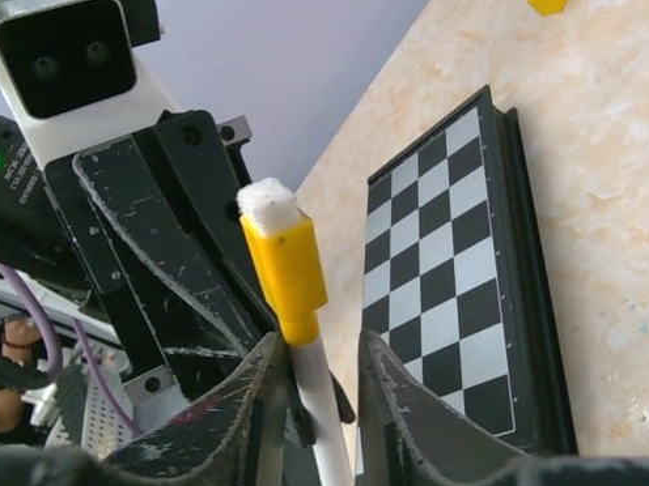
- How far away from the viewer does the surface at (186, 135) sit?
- 204 millimetres
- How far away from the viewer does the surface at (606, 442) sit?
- 307 millimetres
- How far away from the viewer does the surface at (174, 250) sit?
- 184 millimetres
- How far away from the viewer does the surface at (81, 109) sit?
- 211 millimetres
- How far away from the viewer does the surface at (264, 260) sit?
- 118 millimetres
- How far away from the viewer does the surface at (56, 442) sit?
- 1044 millimetres
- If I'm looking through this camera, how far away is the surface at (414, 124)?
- 640 millimetres
